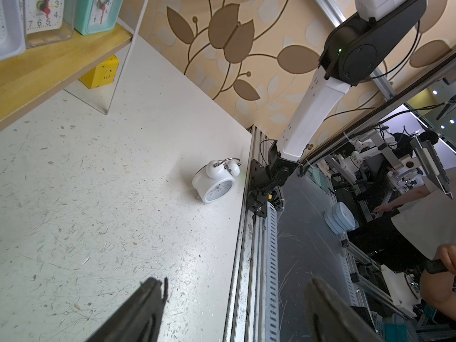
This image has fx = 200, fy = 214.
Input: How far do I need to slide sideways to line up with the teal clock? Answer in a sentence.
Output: Relative to the jaws, the side-to-side position of the teal clock is 16.1cm to the left.
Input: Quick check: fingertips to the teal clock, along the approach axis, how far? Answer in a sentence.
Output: In the gripper's forward direction, the gap from the tips to the teal clock measures 22.1cm.
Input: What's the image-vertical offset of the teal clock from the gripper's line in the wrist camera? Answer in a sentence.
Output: For the arm to point straight at the teal clock, its up/down shift in the gripper's own frame is 14.4cm up.
